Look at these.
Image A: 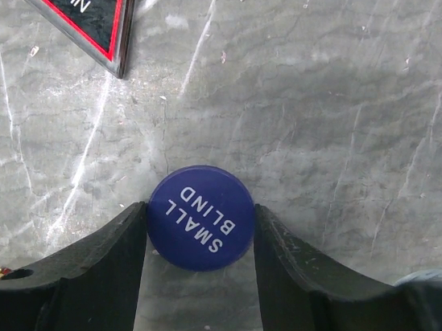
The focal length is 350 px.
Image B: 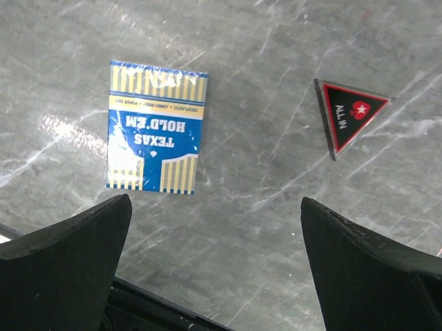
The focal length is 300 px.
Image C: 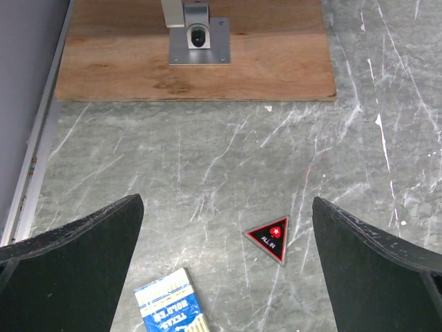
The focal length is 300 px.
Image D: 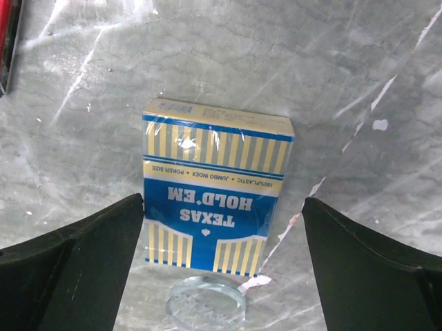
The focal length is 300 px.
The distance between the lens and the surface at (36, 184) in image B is 0.236 meters.
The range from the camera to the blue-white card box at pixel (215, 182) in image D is 0.134 meters.
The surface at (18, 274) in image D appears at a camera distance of 0.066 meters.
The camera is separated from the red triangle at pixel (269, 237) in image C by 0.393 meters.
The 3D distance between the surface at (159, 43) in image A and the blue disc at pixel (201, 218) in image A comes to 0.074 meters.
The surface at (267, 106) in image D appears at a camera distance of 0.141 meters.
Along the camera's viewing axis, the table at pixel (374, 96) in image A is 0.146 meters out.
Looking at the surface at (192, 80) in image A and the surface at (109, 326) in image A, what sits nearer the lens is the surface at (109, 326) in image A.
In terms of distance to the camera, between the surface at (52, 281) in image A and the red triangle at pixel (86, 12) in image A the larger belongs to the red triangle at pixel (86, 12) in image A.
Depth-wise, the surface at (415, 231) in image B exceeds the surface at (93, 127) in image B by 0.059 meters.
